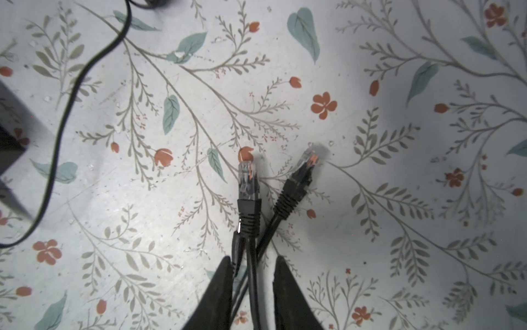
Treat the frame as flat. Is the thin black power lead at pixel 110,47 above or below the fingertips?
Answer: The thin black power lead at pixel 110,47 appears above the fingertips in the frame.
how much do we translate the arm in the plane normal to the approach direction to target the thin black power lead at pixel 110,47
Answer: Approximately 8.6 centimeters left and 9.5 centimeters up.
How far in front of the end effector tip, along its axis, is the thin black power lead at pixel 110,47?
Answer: About 6.9 centimeters.
